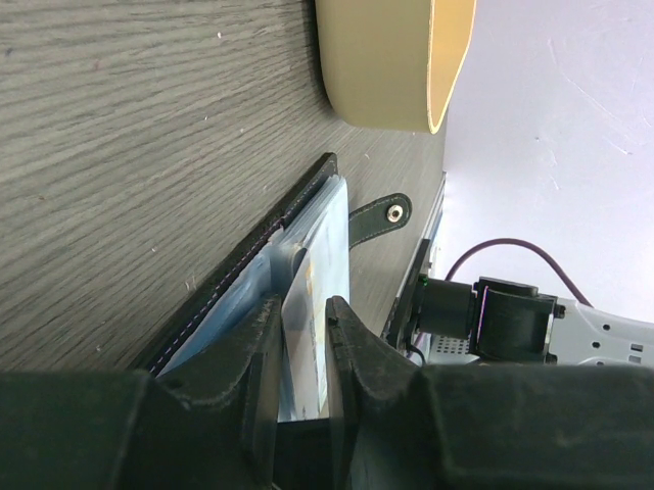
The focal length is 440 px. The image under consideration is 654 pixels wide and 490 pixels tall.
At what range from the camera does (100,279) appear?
0.08 m

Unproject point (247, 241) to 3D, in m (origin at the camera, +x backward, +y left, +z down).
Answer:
(-0.136, 0.025, -0.001)

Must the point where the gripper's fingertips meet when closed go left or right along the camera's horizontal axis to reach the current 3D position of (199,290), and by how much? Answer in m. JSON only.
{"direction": "left", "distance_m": 0.025}

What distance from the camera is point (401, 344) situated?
44.6cm

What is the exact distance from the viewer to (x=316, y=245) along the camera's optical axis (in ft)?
0.51

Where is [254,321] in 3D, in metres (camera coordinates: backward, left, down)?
(-0.112, 0.018, 0.019)

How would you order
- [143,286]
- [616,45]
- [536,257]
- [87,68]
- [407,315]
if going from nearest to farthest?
[87,68] < [143,286] < [407,315] < [616,45] < [536,257]

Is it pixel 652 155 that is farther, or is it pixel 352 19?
pixel 652 155

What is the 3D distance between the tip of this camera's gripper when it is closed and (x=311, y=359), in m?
0.03

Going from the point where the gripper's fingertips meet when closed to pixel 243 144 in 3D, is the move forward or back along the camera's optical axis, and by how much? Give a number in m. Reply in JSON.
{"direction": "back", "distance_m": 0.022}

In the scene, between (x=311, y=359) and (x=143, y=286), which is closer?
(x=143, y=286)

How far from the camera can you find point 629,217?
68.7 cm

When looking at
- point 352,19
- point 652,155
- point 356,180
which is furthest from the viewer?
point 652,155

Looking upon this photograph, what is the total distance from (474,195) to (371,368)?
713 mm

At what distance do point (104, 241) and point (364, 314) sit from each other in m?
0.24

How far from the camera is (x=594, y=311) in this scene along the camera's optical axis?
418 millimetres

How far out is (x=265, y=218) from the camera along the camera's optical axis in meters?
0.15

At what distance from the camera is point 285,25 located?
0.464 ft

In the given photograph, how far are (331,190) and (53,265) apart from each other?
4.69 inches

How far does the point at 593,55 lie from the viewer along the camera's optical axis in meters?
0.59

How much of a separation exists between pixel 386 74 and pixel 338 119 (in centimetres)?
5.1

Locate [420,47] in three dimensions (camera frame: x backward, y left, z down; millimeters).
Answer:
(-144, -30, -64)

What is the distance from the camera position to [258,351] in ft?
0.30

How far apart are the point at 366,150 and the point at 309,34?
0.10m

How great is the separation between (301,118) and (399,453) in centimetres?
13.9

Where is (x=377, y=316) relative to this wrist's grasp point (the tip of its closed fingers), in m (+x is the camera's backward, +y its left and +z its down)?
(-0.214, -0.050, 0.040)
